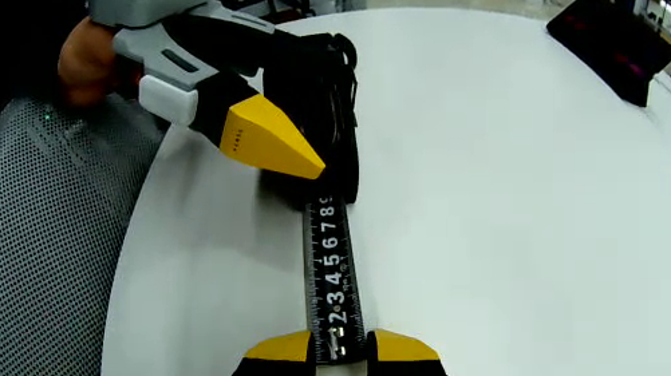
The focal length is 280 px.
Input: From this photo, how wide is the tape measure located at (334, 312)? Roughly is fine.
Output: I'd say 2 cm.
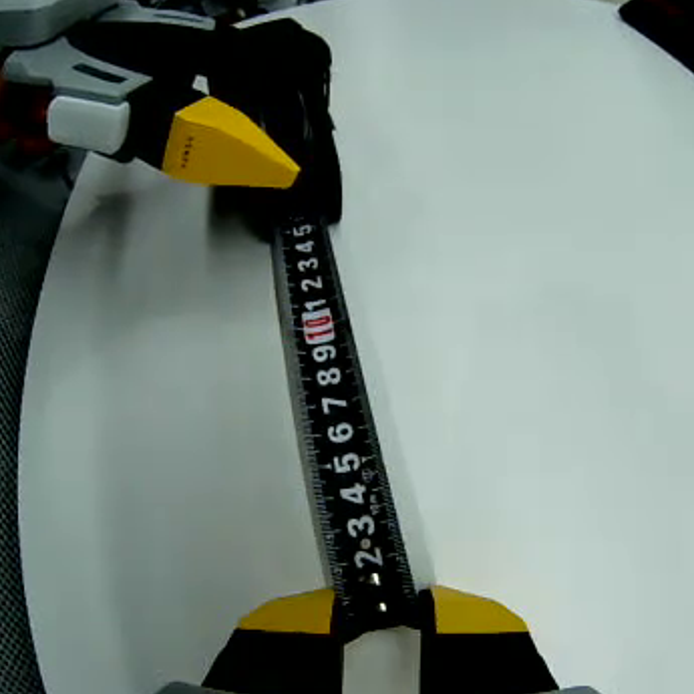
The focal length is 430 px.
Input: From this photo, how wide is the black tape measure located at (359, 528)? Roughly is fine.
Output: I'd say 2 cm.
